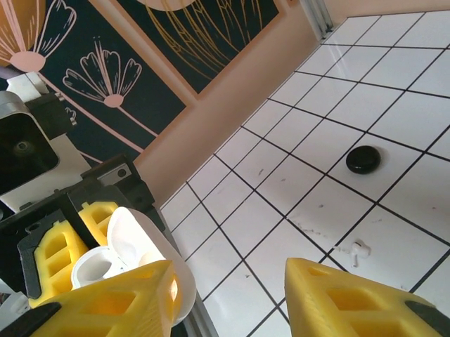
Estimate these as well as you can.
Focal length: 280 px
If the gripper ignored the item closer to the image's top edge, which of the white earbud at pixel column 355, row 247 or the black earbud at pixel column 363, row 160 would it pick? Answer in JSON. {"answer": "the white earbud"}
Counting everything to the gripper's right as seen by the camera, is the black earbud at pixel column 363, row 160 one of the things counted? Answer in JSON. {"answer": "yes"}
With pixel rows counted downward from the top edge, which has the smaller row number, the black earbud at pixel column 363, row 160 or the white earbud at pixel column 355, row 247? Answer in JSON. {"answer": "the black earbud"}
